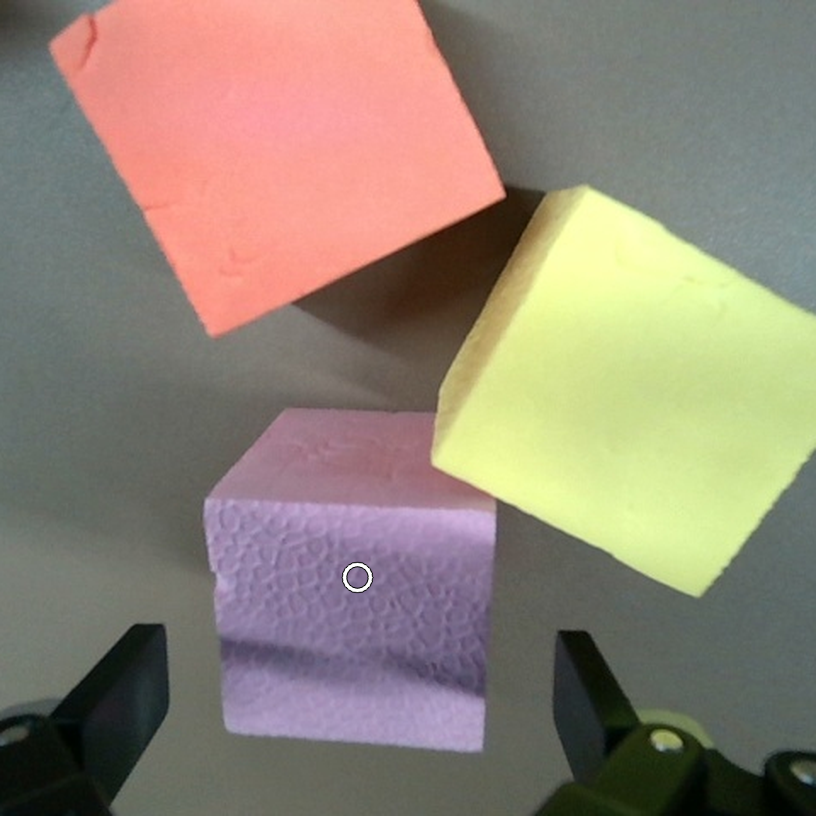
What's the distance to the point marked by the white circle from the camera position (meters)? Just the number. 0.136
